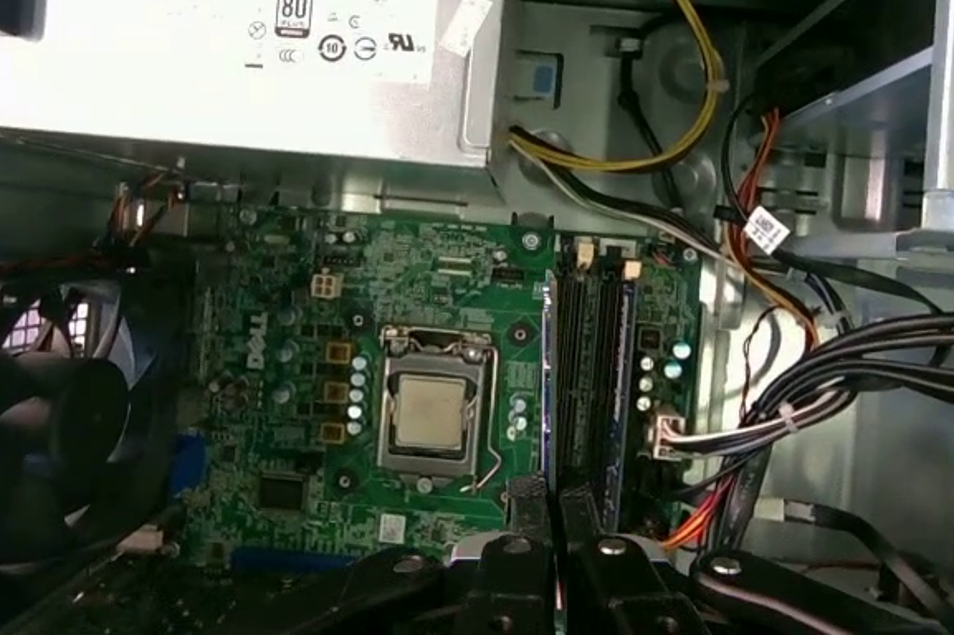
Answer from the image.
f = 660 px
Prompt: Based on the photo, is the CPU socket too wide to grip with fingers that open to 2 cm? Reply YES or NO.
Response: YES

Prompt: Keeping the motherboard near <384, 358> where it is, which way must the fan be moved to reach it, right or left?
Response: right

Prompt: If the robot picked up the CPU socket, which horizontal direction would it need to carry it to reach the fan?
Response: left

